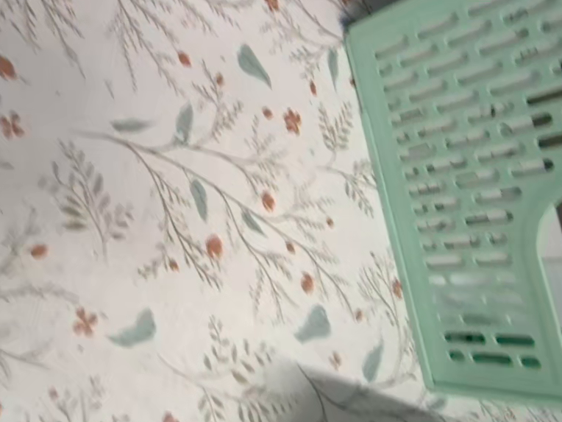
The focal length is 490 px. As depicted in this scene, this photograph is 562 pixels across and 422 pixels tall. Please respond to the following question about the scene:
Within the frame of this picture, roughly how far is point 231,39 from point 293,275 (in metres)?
0.146

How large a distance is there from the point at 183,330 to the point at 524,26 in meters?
0.259

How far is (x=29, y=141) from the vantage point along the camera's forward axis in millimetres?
208

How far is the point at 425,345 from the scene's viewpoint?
411 millimetres

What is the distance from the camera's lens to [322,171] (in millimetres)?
366

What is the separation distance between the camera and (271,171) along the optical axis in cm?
32.7

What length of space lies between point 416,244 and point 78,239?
25.9cm

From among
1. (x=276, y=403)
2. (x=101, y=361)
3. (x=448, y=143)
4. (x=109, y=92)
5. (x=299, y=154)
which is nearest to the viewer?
(x=101, y=361)

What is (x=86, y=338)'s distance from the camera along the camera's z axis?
8.57 inches

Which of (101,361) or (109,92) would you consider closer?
(101,361)

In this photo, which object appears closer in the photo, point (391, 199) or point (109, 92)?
point (109, 92)

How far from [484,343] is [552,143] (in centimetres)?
12.9

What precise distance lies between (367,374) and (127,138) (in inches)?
8.76

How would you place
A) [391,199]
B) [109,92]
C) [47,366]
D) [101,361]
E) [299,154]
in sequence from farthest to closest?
[391,199], [299,154], [109,92], [101,361], [47,366]

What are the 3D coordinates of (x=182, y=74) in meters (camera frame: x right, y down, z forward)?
(-0.058, -0.076, 0.285)

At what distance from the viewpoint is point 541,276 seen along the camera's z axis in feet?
1.172

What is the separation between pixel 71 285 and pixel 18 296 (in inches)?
1.01

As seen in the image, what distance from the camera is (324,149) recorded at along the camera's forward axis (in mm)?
372

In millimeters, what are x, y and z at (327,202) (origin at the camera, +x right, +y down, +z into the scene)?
(28, -6, 364)

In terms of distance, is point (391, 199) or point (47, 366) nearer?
point (47, 366)

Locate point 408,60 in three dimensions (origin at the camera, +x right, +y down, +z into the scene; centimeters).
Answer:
(8.4, -10.1, 38.4)

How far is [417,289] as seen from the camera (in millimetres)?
407

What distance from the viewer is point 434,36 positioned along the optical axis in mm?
370
